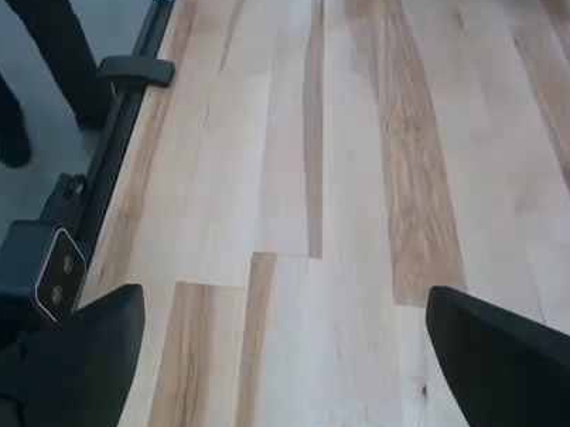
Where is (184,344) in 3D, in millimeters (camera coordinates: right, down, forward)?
(-58, 75, 258)

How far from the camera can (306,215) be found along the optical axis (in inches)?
12.47

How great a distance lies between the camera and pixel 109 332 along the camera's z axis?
0.269ft

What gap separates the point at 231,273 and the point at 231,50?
0.225 m

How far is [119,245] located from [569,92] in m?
0.387

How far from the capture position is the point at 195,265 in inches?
11.32

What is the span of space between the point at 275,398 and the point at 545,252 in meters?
0.204

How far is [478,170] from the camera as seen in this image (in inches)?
13.97

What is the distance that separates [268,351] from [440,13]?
37.9 centimetres

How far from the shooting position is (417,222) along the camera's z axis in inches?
12.69

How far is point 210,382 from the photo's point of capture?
248 mm

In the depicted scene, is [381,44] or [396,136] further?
[381,44]

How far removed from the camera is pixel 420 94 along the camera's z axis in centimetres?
39.9

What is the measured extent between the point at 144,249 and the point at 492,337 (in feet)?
0.790

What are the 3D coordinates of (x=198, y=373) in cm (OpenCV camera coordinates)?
(-4.8, 8.9, 25.0)

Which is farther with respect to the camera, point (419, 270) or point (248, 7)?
point (248, 7)

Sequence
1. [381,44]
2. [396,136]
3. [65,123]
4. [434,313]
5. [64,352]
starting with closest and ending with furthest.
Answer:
[64,352] → [434,313] → [396,136] → [381,44] → [65,123]

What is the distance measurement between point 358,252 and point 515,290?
3.96 inches

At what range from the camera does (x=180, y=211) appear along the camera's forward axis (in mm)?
309

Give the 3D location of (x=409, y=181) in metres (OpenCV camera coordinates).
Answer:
(0.089, -0.023, 0.343)

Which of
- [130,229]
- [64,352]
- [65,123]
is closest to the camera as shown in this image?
[64,352]

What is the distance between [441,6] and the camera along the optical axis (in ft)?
1.554

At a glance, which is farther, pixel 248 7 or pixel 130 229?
pixel 248 7
